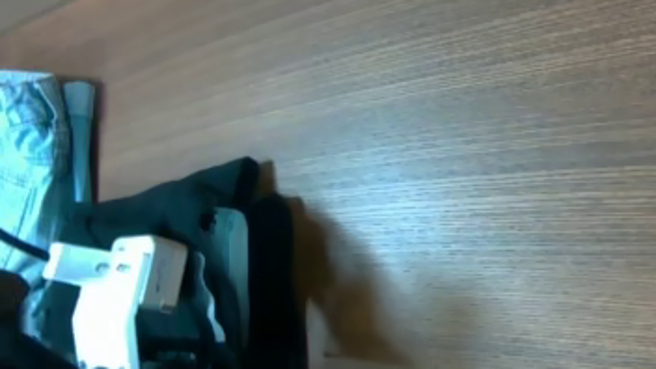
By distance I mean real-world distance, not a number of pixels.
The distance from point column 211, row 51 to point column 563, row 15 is 0.30 m.
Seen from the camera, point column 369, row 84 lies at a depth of 0.41 m.
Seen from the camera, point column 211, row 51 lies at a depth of 0.52 m.
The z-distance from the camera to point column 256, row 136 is 0.47 m.
